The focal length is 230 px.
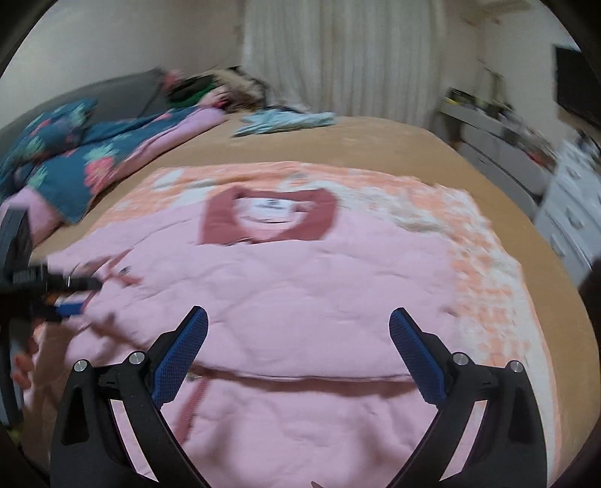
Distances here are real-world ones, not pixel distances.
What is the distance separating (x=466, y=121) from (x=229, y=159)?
2105mm

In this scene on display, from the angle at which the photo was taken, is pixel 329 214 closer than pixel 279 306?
No

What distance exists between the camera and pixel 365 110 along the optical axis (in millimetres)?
2188

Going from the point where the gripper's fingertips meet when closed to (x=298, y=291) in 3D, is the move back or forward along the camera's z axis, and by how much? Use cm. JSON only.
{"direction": "forward", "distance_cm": 8.0}

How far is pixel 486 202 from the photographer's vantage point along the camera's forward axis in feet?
1.569

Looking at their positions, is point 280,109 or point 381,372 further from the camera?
point 280,109

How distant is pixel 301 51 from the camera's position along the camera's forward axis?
183.0cm

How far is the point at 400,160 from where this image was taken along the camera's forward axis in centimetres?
67.3

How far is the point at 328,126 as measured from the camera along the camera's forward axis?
1.075 meters

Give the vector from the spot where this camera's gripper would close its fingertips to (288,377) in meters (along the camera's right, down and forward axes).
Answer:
(-0.010, 0.075, 0.044)

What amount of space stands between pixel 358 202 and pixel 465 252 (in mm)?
233

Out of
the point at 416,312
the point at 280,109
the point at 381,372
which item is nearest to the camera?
the point at 381,372

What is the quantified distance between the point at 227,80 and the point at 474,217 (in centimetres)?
227.1

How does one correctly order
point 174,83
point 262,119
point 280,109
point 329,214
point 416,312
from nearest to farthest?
point 416,312
point 329,214
point 262,119
point 174,83
point 280,109

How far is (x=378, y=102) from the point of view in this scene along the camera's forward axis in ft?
6.861

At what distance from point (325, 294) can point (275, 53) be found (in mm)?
2748

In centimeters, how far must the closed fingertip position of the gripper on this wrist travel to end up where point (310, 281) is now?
8.8

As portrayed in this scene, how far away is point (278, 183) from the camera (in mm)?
532

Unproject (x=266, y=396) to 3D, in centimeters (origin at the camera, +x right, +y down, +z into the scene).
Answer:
(-2.8, 13.0, 16.8)

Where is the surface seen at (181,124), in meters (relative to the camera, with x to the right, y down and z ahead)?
(-0.624, -0.651, 0.994)

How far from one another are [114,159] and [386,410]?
0.972 meters

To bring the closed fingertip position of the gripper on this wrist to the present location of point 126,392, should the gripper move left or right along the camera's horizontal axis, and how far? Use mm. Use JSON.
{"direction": "left", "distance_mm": 54}

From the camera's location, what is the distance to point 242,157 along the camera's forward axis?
0.703 meters

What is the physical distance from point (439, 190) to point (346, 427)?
0.566 m

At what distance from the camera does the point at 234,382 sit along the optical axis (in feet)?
0.579

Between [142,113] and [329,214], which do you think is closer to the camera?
[329,214]

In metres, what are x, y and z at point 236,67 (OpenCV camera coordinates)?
(-0.715, -2.067, 2.002)
